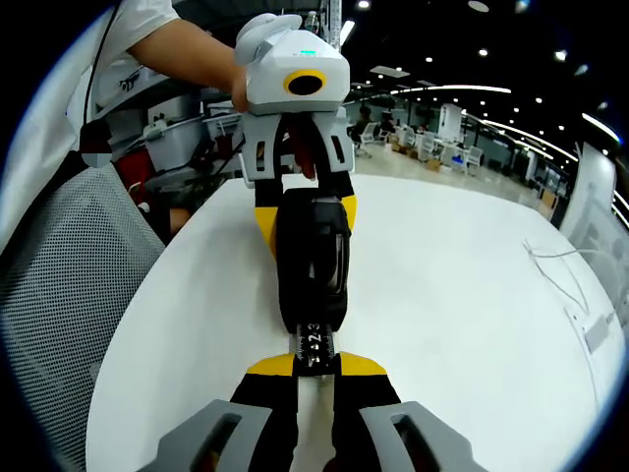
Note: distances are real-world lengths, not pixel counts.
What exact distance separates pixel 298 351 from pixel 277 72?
18.5 centimetres

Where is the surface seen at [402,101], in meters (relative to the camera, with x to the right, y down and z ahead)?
(2.209, -3.805, 4.048)

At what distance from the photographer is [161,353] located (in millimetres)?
121

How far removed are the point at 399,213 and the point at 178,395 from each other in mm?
357

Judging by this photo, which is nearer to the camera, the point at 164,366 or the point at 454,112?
the point at 164,366

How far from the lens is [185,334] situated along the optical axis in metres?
0.14

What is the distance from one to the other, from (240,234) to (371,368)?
0.24 meters

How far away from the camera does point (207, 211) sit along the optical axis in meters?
0.33

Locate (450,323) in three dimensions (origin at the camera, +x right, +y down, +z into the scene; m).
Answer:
(0.120, 0.066, 0.150)

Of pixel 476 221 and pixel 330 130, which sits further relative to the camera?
pixel 476 221

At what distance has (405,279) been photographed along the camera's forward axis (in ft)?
0.64

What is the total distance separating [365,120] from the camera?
172.10 inches

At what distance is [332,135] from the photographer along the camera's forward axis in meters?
0.16

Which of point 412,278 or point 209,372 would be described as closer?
point 209,372

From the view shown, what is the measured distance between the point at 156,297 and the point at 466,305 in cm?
31.9

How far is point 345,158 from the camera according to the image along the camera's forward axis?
168 mm

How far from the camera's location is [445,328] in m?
0.15

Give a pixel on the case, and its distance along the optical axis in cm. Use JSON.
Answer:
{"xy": [313, 257], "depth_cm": 12.6}
